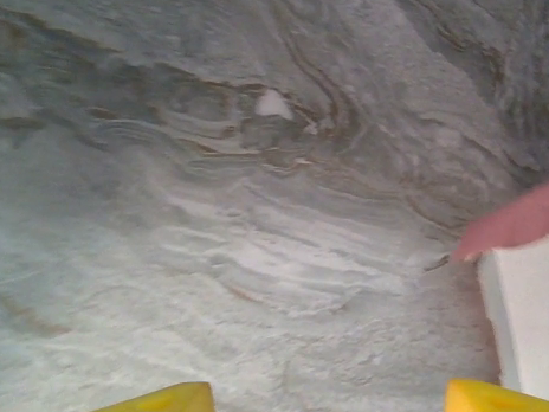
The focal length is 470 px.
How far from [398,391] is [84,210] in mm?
204

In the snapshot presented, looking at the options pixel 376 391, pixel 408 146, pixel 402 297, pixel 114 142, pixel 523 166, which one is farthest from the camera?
pixel 523 166

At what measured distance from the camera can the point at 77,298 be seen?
0.738ft

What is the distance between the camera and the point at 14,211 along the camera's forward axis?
22.4cm

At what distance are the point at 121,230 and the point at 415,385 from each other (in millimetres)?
195

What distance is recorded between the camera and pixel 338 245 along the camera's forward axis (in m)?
0.28

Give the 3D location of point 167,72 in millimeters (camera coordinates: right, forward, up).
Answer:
(-58, 264, 72)

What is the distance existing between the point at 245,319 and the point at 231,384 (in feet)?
0.11

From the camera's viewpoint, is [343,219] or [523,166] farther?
[523,166]

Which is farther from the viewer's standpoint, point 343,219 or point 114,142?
point 343,219

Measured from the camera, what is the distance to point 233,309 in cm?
24.9

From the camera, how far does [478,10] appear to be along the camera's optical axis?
1.196ft

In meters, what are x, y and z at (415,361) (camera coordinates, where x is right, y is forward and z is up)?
(0.089, 0.280, -0.098)

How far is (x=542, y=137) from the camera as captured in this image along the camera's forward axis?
14.28 inches

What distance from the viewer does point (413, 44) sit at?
33.3cm

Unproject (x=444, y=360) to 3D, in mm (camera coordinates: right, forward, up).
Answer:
(110, 287, -100)

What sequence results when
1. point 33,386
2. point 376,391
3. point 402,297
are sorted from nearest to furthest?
point 33,386 → point 376,391 → point 402,297

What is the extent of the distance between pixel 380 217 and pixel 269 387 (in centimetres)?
12.4

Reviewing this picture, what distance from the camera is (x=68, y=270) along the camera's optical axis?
0.742 feet

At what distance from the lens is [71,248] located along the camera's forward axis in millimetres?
229

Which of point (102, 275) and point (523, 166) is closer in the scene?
point (102, 275)

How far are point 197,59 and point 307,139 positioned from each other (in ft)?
0.25
